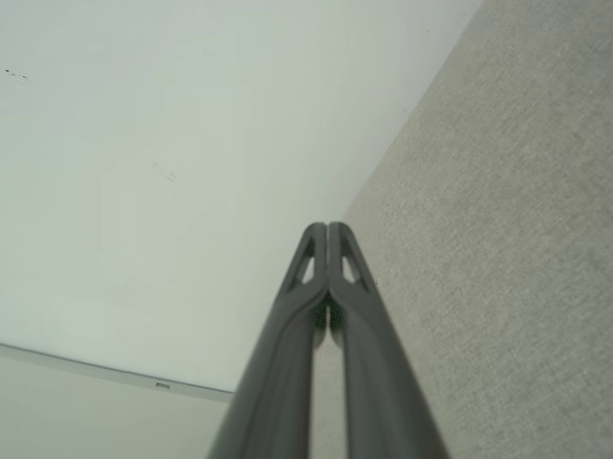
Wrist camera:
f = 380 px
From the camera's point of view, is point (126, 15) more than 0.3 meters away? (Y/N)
Y.

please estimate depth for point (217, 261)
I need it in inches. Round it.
~31 inches.

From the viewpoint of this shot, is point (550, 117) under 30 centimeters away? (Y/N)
Y.

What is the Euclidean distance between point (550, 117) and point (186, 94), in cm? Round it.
~51 centimeters.

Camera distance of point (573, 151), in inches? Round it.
~7 inches.

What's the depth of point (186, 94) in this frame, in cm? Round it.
~57 centimeters.

